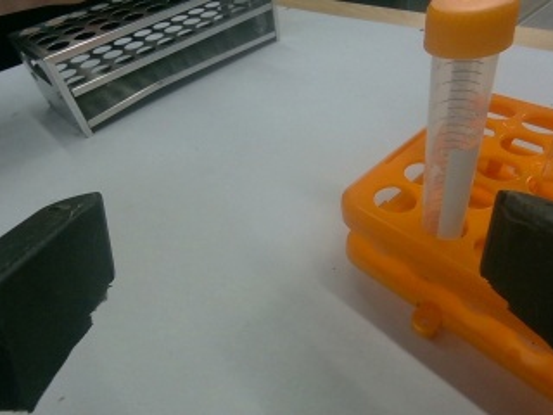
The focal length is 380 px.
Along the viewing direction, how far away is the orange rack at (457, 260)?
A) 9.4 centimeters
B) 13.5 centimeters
B

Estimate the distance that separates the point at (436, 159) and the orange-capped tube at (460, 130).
1.4 centimeters

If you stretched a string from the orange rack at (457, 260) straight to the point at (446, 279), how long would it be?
0.8 centimeters

